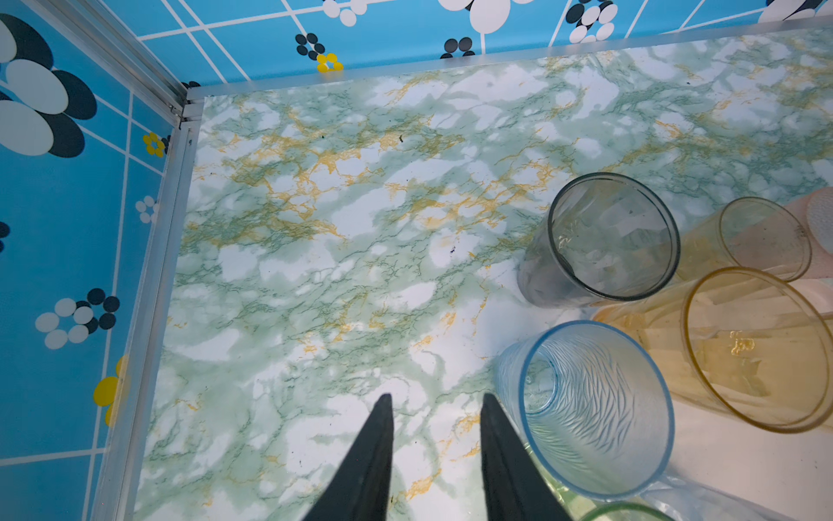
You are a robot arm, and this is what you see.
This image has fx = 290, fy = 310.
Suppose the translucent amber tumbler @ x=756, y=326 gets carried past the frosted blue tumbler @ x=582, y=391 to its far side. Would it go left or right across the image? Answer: left
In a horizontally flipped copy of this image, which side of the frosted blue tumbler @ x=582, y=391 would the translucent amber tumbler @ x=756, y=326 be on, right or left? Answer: left
